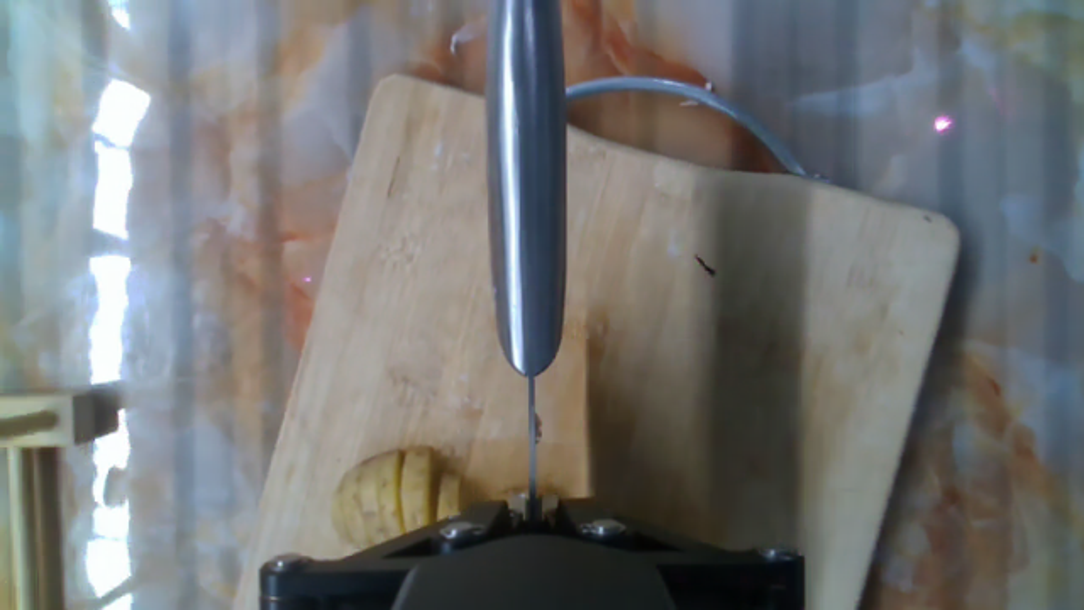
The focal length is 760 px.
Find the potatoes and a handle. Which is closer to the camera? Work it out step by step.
Potatoes: at (403, 497), depth ~ 28.7 cm
Handle: at (527, 187), depth ~ 15.3 cm
Depths: 15.3 < 28.7
Closer: handle
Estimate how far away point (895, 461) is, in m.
0.288
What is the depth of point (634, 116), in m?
0.313
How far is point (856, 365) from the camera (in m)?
0.289
